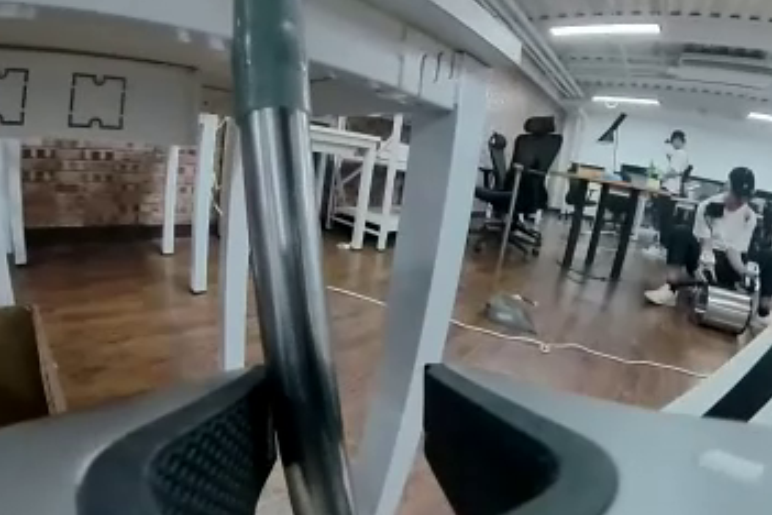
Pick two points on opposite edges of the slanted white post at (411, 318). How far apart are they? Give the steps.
Physical span ≈ 6.5 cm
Endpoints: (384, 313), (447, 325)
Span in the image = sqrt((447 - 384)^2 + (325 - 313)^2) = 64 px
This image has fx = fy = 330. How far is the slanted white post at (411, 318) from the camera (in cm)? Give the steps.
Distance from the camera = focal length * physical span / span in the image = 330 * 6.5 / 64 = 33.5 cm
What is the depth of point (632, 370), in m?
0.988
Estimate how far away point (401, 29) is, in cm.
21.5
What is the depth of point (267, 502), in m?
0.516
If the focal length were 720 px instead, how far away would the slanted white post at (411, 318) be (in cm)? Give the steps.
Distance from the camera = focal length * physical span / span in the image = 720 * 6.5 / 64 = 73.1 cm
